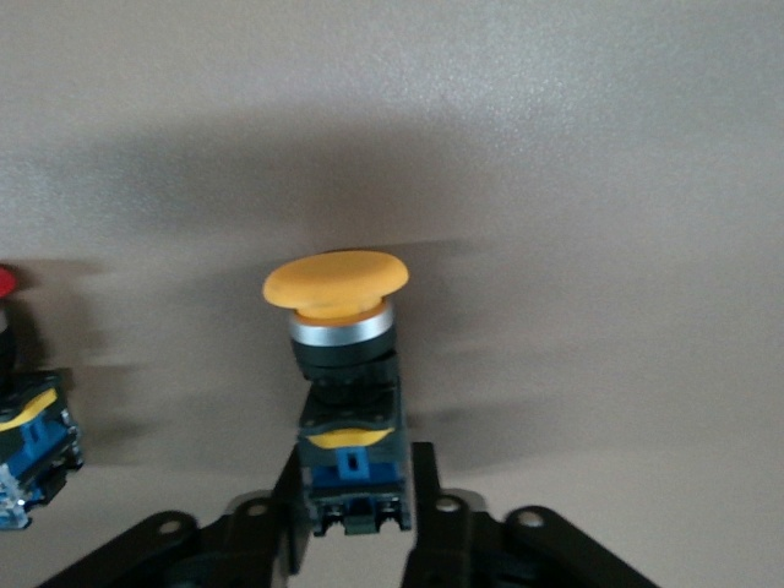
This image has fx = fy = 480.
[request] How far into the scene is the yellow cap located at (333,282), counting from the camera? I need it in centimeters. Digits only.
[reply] 12.3
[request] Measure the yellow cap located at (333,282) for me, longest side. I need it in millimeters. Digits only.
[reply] 40
